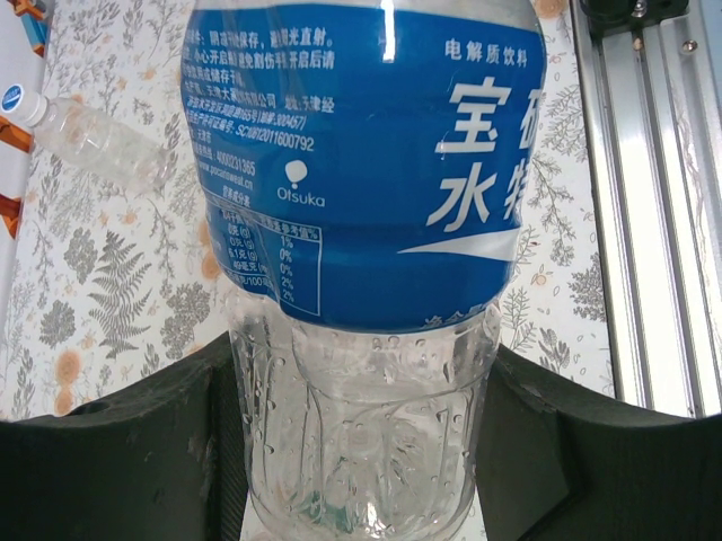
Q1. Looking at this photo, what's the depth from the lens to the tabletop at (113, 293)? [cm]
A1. 52.0 centimeters

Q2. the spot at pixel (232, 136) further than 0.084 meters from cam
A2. no

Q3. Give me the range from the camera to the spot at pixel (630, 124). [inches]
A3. 14.0 inches

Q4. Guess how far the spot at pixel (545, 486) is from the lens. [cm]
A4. 7.1 centimeters

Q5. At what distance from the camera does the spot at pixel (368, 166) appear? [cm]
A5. 5.7 centimeters

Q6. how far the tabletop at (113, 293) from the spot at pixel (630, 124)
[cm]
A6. 55.6 centimeters

